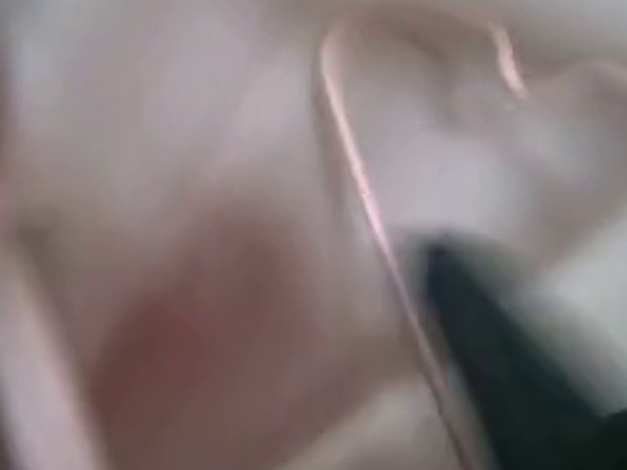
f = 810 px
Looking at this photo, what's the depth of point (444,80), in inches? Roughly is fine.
13 in.
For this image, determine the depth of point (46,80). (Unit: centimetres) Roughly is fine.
32 cm, roughly.
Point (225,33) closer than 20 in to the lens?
yes
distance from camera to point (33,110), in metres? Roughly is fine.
Around 0.34 m.
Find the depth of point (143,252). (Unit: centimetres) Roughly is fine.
Around 39 cm.
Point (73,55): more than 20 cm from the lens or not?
yes
